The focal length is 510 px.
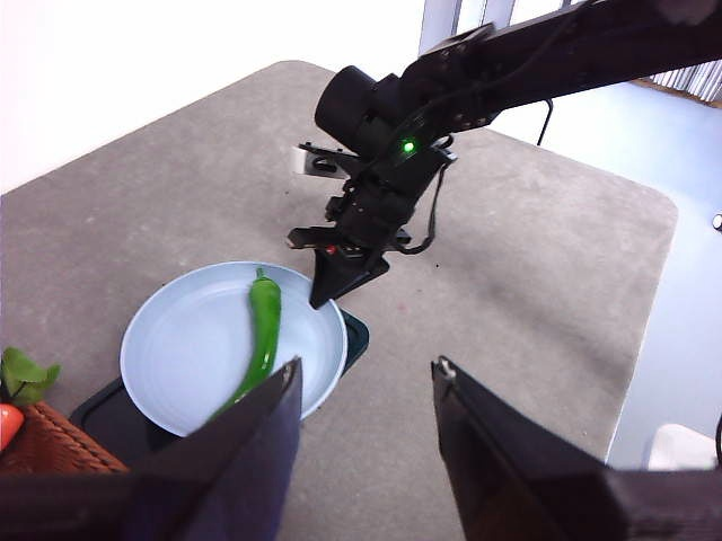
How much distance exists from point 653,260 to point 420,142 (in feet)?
1.46

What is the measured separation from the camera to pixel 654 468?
18.83 inches

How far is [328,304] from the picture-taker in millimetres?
529

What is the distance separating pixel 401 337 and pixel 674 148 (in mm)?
2404

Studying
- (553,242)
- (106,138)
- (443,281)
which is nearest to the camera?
(443,281)

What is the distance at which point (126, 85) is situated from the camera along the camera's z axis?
2.524 feet

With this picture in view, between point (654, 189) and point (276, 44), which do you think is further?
point (276, 44)

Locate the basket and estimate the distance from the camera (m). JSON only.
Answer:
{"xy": [51, 445], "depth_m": 0.400}

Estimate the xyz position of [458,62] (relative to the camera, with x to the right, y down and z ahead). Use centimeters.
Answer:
(6.4, -15.1, 37.1)

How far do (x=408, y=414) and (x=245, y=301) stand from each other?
21.1 cm

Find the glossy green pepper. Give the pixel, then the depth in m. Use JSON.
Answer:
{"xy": [261, 334], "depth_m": 0.512}

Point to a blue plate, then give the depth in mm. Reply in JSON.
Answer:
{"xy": [182, 339], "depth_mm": 513}

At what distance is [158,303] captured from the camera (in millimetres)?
514

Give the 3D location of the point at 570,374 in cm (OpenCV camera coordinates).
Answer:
(21.4, 11.1, 54.9)

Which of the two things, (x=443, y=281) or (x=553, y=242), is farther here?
(x=553, y=242)

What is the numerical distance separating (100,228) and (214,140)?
0.785ft

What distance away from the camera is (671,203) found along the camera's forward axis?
0.79m

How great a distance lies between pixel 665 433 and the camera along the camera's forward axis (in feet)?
1.66

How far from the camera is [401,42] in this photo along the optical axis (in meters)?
1.40

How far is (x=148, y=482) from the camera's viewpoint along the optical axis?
5.7cm
